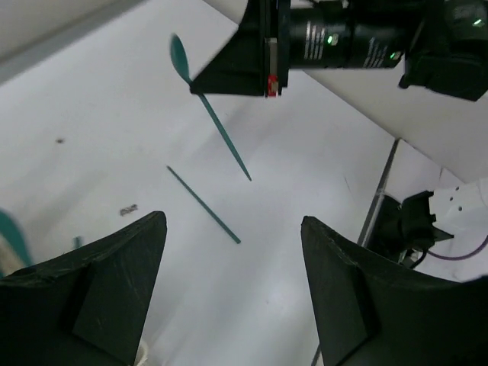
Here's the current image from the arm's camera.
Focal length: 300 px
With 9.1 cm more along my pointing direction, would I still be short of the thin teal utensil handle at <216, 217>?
yep

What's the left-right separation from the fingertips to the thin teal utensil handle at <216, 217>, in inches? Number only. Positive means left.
1.8

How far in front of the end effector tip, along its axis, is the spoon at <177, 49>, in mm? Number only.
216

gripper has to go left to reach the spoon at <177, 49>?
yep

